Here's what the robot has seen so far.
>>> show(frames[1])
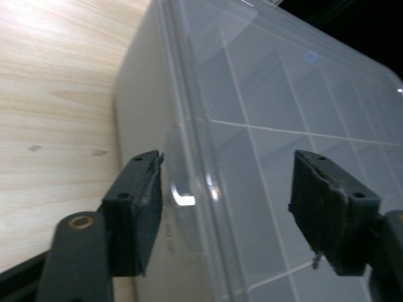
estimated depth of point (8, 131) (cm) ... 14.0
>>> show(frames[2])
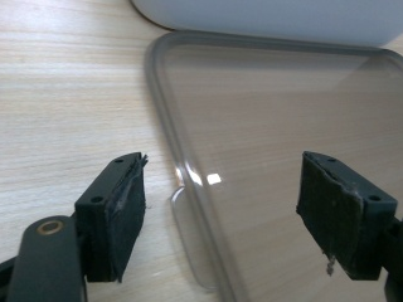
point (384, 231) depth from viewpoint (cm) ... 6.6
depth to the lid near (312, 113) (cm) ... 20.3
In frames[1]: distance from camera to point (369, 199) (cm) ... 6.9
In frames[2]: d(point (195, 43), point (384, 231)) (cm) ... 15.7
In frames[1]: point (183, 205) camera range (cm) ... 8.1
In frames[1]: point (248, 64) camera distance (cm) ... 20.6
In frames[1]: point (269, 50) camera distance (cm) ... 21.6
